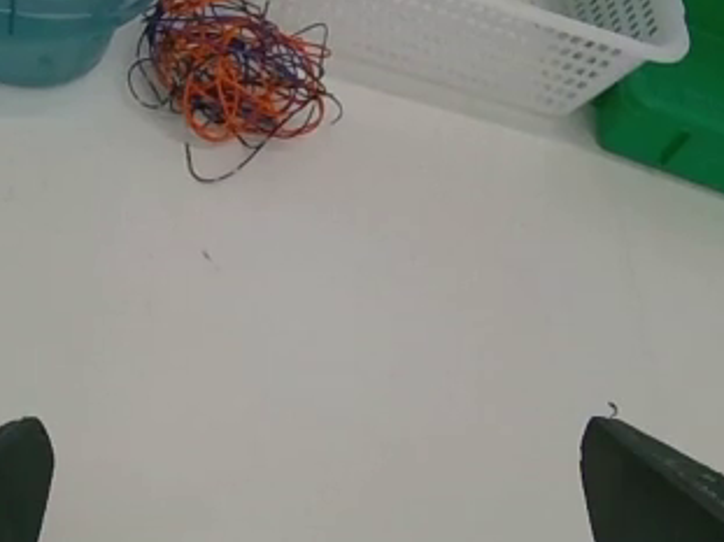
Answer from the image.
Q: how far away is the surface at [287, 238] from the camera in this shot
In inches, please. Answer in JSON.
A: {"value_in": 22.1}
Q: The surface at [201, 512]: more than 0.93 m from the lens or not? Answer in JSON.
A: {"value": false}
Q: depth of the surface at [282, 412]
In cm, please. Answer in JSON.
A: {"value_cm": 48.6}
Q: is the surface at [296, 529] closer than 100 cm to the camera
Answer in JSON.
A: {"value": true}
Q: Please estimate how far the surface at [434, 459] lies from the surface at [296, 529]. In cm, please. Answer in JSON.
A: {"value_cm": 9.4}
